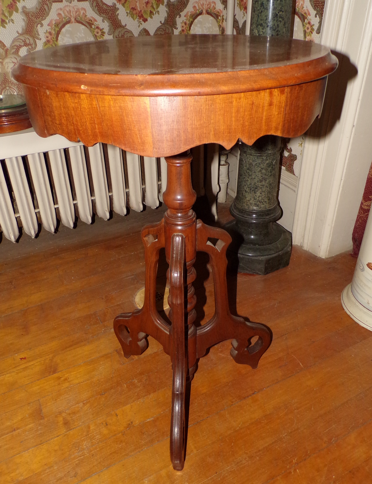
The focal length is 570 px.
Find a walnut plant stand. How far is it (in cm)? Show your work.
Position in the image: (169, 128)
Endpoints: (172, 35), (181, 468)
Apparent size = √((181 − 172)² + (468 − 35)²) = 433 px
True size ≈ 66.3 cm
Depth = focal length × true size ÷ apparent size = 570 × 66.3 ÷ 433 = 87.3 cm
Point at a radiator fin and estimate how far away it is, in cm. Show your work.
Position in the image: (62, 187)
Endpoints: (55, 149), (70, 228)
Apparent size = √((70 − 55)² + (228 − 149)²) = 80 px
True size ≈ 22.6 cm
Depth = focal length × true size ÷ apparent size = 570 × 22.6 ÷ 80 = 161.0 cm
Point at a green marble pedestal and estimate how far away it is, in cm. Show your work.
Position in the image: (258, 211)
Endpoints: (257, 273), (260, 138)
Apparent size = √((260 − 257)² + (273 − 138)²) = 135 px
True size ≈ 36.6 cm
Depth = focal length × true size ÷ apparent size = 570 × 36.6 ÷ 135 = 154.5 cm
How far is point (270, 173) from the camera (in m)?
1.467
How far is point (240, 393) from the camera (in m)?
1.205
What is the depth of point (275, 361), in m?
1.278
